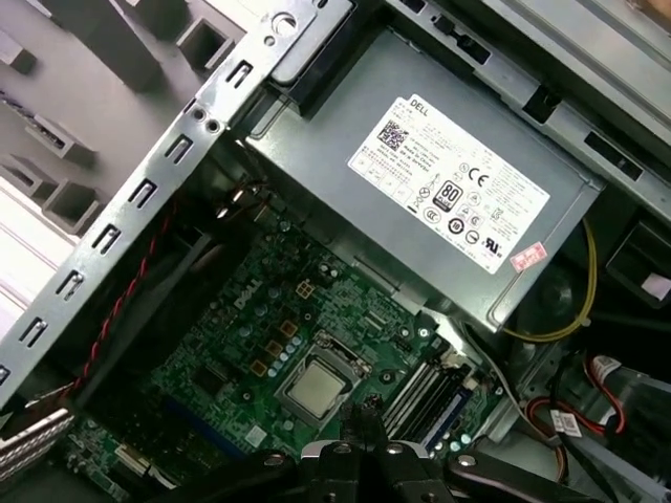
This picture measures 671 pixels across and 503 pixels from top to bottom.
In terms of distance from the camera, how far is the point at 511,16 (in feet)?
1.127

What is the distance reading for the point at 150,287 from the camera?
0.170 meters

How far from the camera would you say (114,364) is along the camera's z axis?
17.0 centimetres

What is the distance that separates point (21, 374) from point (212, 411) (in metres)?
0.172

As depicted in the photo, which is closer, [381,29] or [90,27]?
[381,29]

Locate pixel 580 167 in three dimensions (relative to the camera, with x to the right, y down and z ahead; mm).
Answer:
(106, -39, 177)

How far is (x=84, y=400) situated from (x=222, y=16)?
307 mm

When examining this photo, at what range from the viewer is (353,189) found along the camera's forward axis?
0.574 feet

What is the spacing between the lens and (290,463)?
0.335 feet

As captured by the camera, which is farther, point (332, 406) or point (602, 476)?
point (332, 406)

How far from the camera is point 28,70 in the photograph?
1.068ft

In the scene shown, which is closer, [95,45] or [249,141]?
[249,141]

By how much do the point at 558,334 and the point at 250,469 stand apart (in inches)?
9.06

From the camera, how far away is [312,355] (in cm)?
30.7

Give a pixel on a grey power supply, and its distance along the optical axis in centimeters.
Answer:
[440, 200], 17.5 centimeters

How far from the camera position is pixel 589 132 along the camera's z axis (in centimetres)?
16.8

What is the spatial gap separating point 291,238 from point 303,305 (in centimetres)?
5.1

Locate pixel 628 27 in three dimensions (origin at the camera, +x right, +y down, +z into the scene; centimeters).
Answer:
(24.6, -19.1, 34.3)
